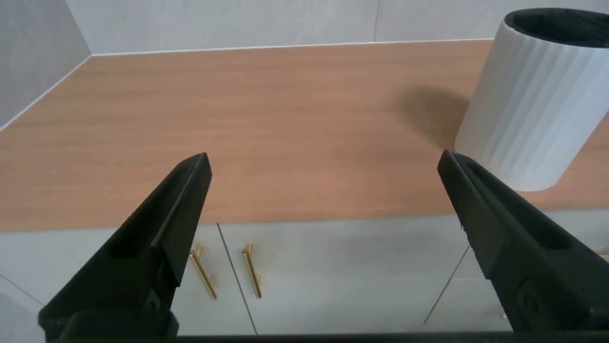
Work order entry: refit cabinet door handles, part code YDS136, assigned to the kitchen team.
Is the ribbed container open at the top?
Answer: Yes, the ribbed container is open at the top.
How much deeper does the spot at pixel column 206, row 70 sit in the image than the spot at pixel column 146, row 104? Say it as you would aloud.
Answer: Four inches
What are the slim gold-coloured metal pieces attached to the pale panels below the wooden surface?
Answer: Cabinet handles
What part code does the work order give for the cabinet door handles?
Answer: The part code given is YDS136.
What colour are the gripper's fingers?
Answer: Black
